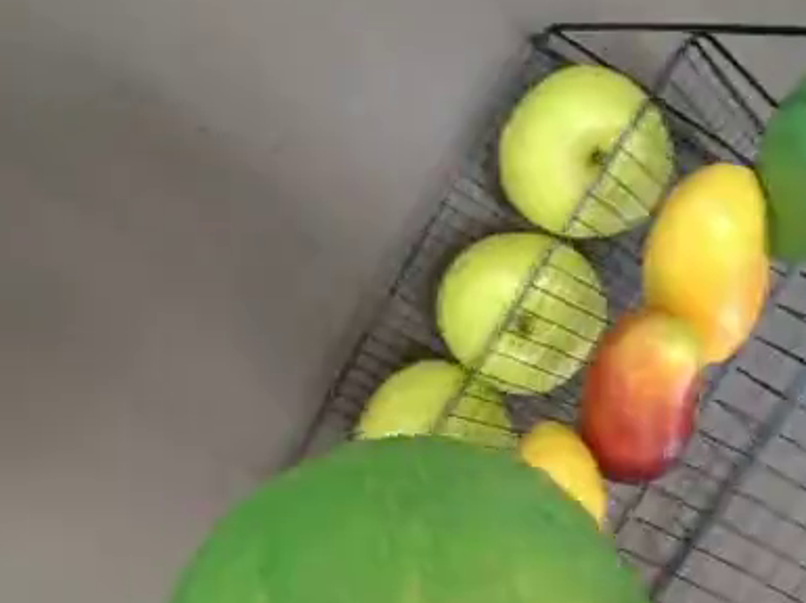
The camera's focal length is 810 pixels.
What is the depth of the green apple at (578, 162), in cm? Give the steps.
Actual span ≈ 10.5 cm
Edges: (524, 217), (646, 95)
Span in the image = √((646 - 524)² + (217 - 95)²) = 173 px
Depth = focal length · actual span / span in the image = 810 · 10.5 / 173 = 49.2 cm
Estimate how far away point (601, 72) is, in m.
0.505
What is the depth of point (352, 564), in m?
0.106
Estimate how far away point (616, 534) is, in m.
0.666
